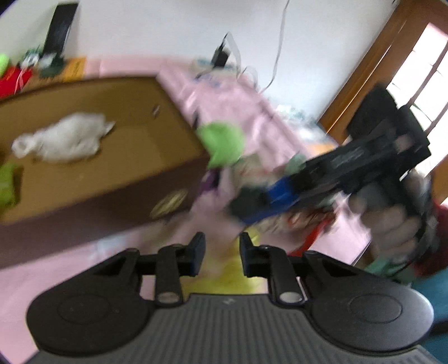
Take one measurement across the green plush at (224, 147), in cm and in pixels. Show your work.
Actual span ≈ 7.5 cm
Endpoints: (216, 121), (230, 164)
Span in the image = √((230 - 216)² + (164 - 121)²) = 45 px
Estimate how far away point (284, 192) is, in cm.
13.4
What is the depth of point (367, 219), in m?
0.142
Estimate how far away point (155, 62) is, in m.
0.551
